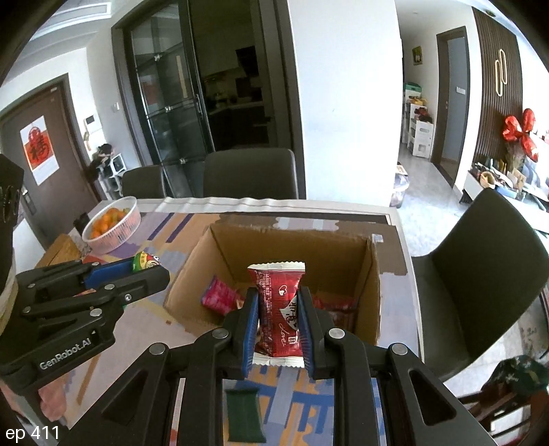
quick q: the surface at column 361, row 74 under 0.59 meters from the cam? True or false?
False.
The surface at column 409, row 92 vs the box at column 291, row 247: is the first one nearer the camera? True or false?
False.
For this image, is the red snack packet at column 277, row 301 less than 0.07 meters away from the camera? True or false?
False.
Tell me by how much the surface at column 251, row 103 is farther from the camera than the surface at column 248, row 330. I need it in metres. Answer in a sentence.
The gap is 2.79 meters.
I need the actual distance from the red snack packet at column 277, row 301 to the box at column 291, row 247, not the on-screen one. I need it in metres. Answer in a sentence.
My estimate is 0.19 meters.
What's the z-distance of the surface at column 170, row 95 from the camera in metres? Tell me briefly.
Maybe 1.28 meters.
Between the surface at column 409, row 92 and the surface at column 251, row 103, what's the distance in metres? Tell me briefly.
Close to 2.72 meters.
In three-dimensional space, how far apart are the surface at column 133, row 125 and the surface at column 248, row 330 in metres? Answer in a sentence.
My estimate is 2.15 meters.
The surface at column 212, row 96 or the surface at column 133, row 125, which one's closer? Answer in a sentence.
The nearer one is the surface at column 133, row 125.
